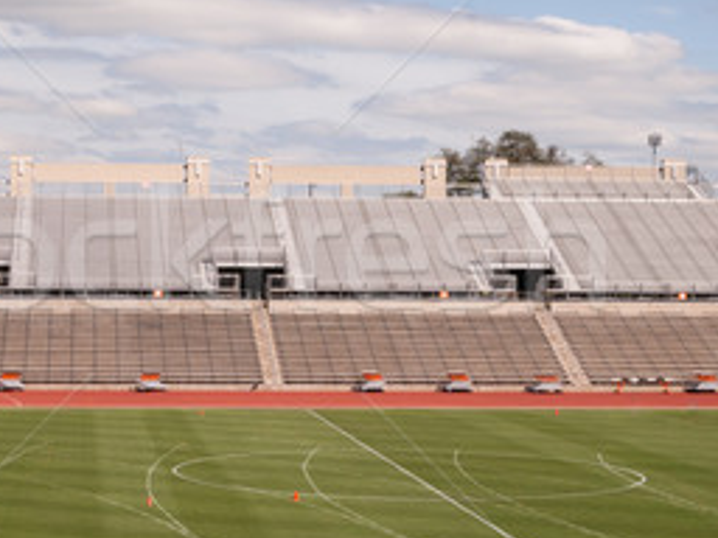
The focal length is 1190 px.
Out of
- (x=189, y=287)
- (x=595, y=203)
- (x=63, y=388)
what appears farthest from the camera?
(x=595, y=203)

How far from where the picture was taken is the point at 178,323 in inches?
2420

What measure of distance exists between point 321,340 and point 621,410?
15601 mm

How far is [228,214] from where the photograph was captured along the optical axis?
73.1m

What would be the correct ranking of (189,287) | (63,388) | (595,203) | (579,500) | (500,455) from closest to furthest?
(579,500), (500,455), (63,388), (189,287), (595,203)

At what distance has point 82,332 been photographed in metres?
59.3

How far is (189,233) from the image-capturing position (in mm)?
70513

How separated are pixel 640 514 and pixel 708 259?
45195 mm

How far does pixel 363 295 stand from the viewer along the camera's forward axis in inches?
2629

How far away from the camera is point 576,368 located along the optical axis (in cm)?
6029

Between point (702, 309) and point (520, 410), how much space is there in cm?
1996

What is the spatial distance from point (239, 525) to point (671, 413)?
2742cm

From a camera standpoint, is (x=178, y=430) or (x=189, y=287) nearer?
(x=178, y=430)

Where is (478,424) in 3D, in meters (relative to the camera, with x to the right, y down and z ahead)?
(4.55, 6.04, 47.01)

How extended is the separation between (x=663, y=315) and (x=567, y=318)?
17.3 ft

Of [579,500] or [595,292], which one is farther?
[595,292]

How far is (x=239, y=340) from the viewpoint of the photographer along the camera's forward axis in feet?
197

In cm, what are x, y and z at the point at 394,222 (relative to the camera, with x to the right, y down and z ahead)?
(210, -288, 7464)

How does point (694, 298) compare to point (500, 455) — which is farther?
point (694, 298)

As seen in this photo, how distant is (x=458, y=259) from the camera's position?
71.2m

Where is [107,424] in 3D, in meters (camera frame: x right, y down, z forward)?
(-9.49, 5.91, 44.20)

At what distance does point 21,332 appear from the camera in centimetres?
5879

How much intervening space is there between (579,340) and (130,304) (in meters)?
23.6
